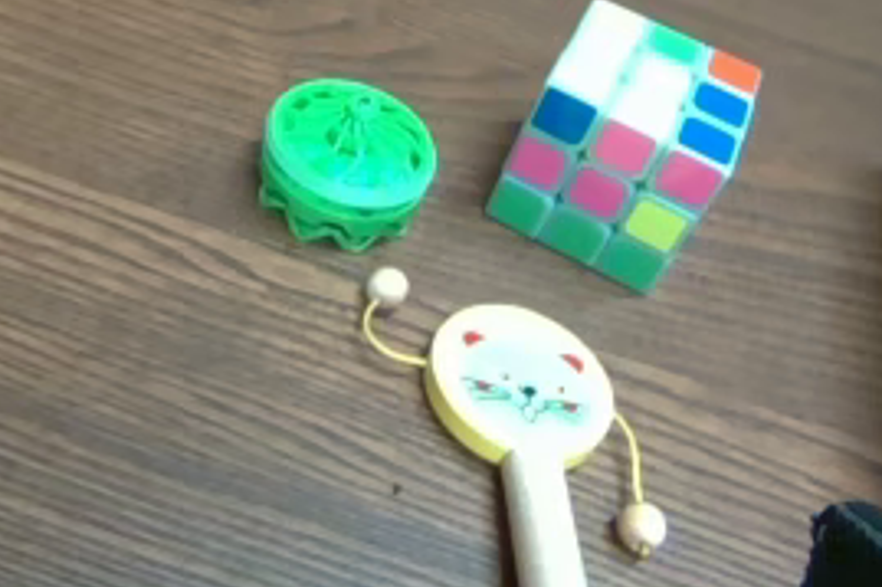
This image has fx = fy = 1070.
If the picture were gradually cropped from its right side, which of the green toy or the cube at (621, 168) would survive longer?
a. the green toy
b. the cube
a. the green toy
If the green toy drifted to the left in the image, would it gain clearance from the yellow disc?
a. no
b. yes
b. yes
